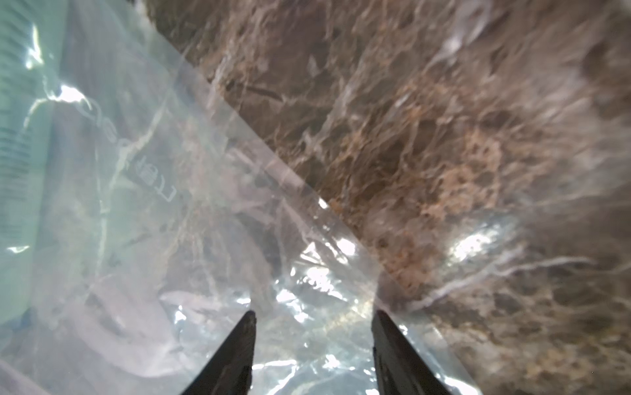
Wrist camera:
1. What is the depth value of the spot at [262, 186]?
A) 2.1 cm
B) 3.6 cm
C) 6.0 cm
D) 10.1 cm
D
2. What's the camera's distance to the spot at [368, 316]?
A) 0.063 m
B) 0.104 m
B
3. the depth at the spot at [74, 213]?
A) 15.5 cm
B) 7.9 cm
A
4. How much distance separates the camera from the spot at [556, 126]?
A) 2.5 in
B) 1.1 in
A
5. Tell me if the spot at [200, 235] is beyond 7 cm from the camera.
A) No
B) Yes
B
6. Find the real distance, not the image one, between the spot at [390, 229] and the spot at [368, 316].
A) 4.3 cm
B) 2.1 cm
A
